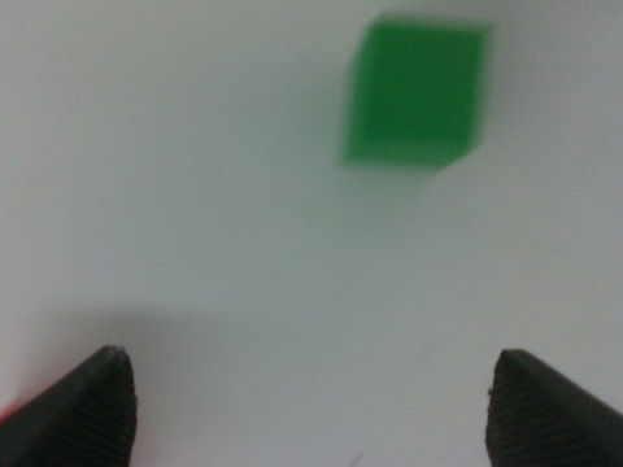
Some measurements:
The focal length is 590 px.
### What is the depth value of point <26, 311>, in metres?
About 0.275 m.

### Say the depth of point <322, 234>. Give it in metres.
About 0.294 m.

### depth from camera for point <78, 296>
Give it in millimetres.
About 279 mm.

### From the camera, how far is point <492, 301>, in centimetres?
About 29.9 cm.

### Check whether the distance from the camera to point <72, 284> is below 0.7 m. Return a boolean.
True

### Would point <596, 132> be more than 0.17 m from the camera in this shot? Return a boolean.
True

